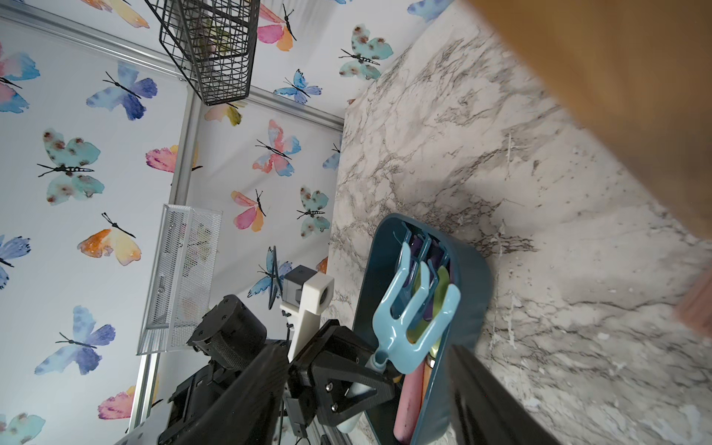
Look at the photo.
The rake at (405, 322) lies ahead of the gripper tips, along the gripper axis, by 10.2 cm.
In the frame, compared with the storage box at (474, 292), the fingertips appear lower.
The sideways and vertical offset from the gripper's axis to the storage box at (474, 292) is 10.6 cm to the right and 6.9 cm down.
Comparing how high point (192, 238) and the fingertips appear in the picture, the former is higher.
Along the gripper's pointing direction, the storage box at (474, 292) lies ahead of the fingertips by 11.6 cm.
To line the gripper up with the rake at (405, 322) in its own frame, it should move 4.2 cm to the right and 9.0 cm down.
